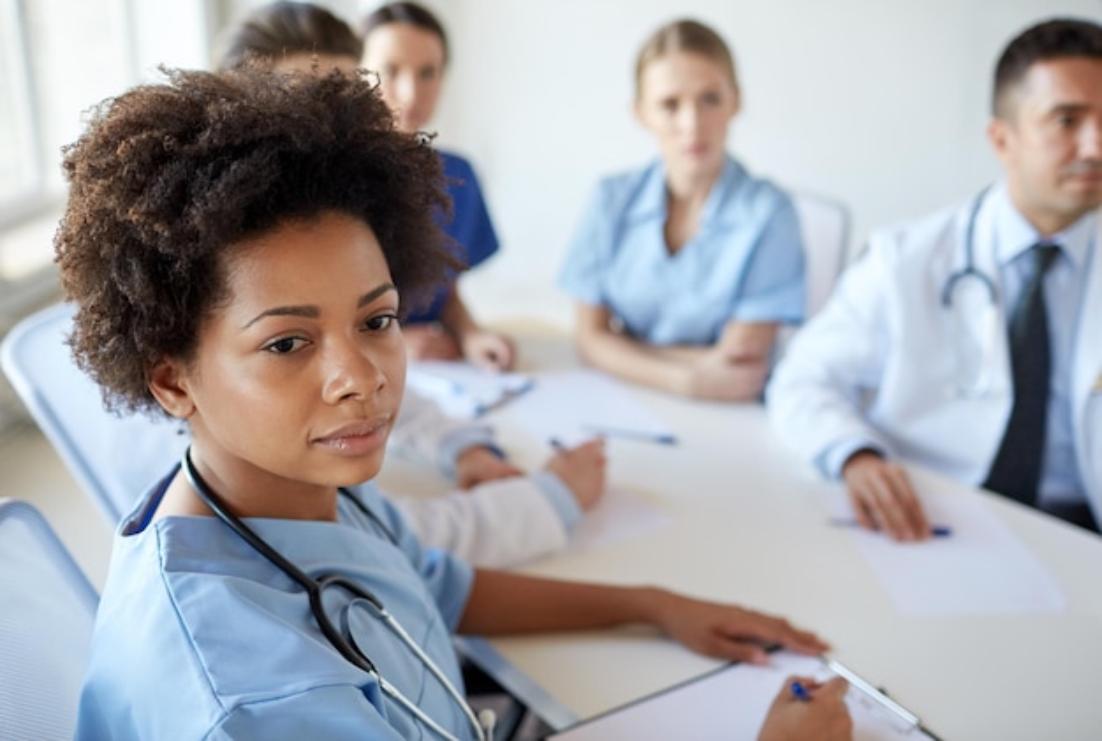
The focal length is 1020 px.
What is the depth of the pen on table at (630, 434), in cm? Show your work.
Edge pixels: (584, 428), (677, 440)
True size: about 14.4 cm
Apparent size = sqrt((677 - 584)^2 + (440 - 428)^2) = 94 px
Distance = focal length * true size / apparent size = 1020 * 14.4 / 94 = 156.3 cm
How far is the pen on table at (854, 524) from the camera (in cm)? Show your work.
Edge pixels: (827, 522), (952, 532)
True size: about 16.0 cm
Apparent size = sqrt((952 - 827)^2 + (532 - 522)^2) = 125 px
Distance = focal length * true size / apparent size = 1020 * 16.0 / 125 = 130.6 cm
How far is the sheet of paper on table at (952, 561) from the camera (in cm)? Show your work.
Edge pixels: (828, 492), (1065, 606)
True size: about 31.2 cm
Apparent size = sqrt((1065 - 828)^2 + (606 - 492)^2) = 263 px
Distance = focal length * true size / apparent size = 1020 * 31.2 / 263 = 121.0 cm
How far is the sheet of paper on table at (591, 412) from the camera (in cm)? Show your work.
Edge pixels: (507, 409), (676, 441)
True size: about 28.0 cm
Apparent size = sqrt((676 - 507)^2 + (441 - 409)^2) = 172 px
Distance = focal length * true size / apparent size = 1020 * 28.0 / 172 = 166.0 cm
